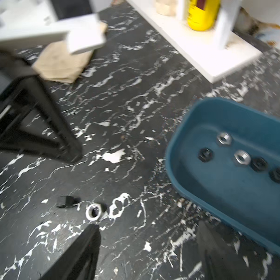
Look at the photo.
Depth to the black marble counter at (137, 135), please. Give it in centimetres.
Its depth is about 31.0 cm.
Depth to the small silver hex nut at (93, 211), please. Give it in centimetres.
Its depth is about 25.3 cm.
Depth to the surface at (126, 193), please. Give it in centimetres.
Its depth is about 26.1 cm.
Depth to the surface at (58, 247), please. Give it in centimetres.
Its depth is about 23.6 cm.
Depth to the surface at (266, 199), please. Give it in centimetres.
Its depth is about 22.9 cm.
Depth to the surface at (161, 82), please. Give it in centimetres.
Its depth is about 37.1 cm.
